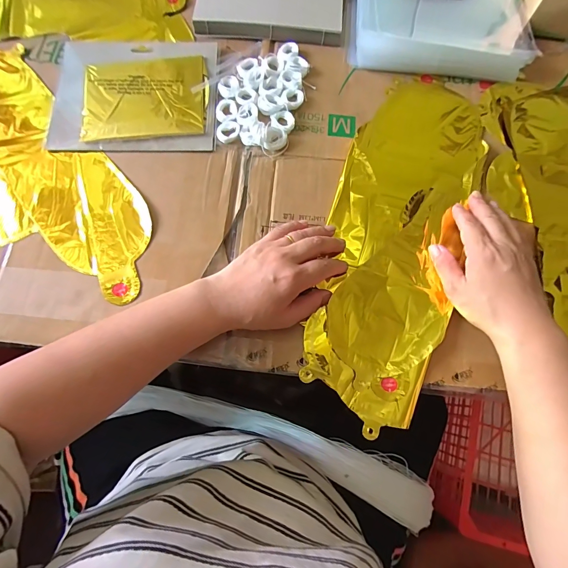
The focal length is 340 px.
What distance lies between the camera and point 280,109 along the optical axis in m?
0.410

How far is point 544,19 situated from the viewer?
0.444 meters

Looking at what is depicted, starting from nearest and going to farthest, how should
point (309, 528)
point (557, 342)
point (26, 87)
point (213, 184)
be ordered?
point (557, 342) → point (309, 528) → point (213, 184) → point (26, 87)

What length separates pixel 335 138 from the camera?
1.340 feet

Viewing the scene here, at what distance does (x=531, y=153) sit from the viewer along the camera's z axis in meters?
0.400

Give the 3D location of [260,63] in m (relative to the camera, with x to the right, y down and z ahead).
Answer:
(-0.030, -0.286, 0.435)

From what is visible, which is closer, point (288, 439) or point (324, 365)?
point (324, 365)

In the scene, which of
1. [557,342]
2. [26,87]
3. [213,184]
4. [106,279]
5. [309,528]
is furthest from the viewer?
[26,87]

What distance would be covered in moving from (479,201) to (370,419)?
25.4cm

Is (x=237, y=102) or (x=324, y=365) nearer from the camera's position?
(x=324, y=365)

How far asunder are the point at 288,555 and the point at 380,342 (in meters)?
0.191

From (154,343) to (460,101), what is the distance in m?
0.461

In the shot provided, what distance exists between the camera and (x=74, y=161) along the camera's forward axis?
0.397 m

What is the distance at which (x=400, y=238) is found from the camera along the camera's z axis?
0.366 m

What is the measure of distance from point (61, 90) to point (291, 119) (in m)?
0.298

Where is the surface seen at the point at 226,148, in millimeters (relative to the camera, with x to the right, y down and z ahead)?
(-69, -164, 405)

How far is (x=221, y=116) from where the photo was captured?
410 mm

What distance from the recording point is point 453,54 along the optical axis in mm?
438

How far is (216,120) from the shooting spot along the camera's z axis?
1.338ft

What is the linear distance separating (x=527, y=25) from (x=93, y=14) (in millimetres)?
594

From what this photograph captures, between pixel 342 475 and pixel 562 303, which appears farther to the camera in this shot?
pixel 342 475

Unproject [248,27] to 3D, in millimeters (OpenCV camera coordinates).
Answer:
(-49, -347, 455)

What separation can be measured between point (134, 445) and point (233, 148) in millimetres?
429
